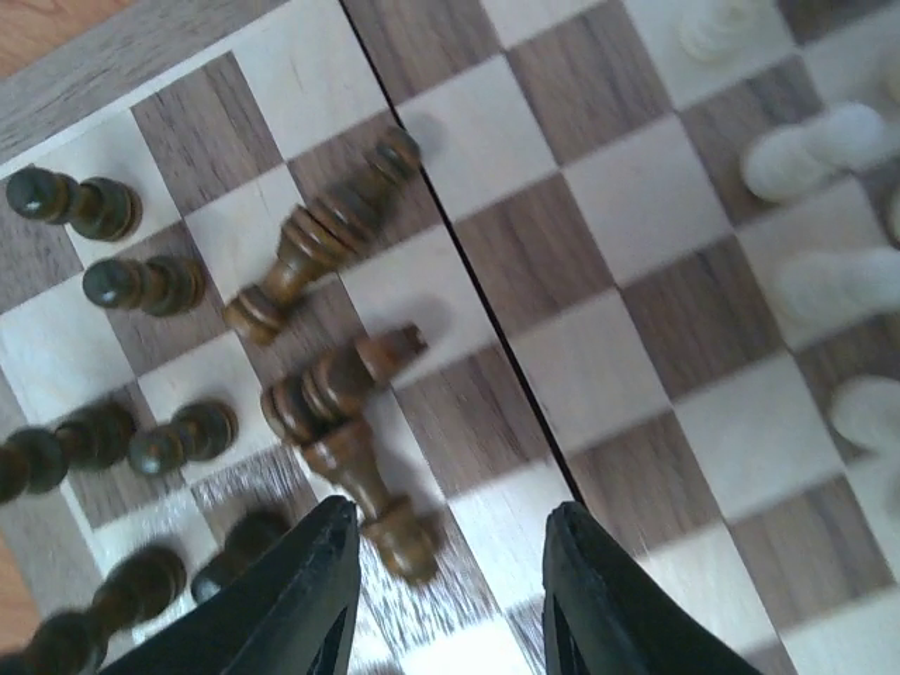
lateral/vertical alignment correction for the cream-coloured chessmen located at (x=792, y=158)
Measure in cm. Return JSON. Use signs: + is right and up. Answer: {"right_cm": 6.9, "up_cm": 5.3}
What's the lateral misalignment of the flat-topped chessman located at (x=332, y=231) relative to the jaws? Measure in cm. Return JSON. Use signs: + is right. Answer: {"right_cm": -2.7}
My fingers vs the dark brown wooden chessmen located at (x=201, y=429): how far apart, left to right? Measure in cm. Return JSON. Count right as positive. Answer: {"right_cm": -5.9}
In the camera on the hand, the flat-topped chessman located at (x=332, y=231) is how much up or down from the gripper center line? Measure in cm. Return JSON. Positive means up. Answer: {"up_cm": 3.8}
